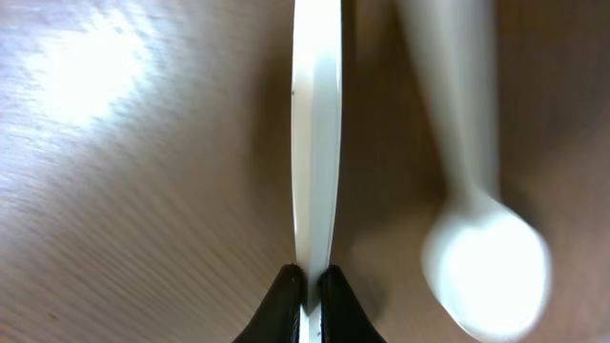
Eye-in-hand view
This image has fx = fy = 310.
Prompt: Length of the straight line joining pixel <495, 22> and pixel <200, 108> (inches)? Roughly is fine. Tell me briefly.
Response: Pixel <495, 22> and pixel <200, 108> sit about 3 inches from each other.

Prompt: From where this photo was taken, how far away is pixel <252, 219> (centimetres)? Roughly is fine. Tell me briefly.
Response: In this image, the depth of pixel <252, 219> is roughly 10 centimetres.

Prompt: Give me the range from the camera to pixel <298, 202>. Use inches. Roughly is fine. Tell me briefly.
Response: From where the picture was taken, pixel <298, 202> is about 4 inches away.

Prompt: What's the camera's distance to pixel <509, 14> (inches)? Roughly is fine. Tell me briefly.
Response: Pixel <509, 14> has a depth from the camera of 3 inches.

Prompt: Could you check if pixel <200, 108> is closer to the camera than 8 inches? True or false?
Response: True.

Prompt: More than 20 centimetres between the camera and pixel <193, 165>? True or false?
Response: False.

